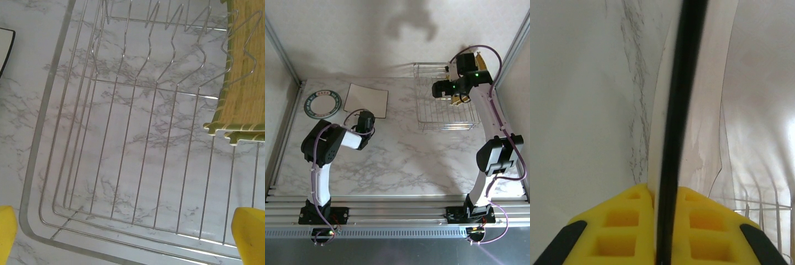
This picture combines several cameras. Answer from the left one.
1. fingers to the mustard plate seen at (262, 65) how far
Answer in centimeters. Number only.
26.5
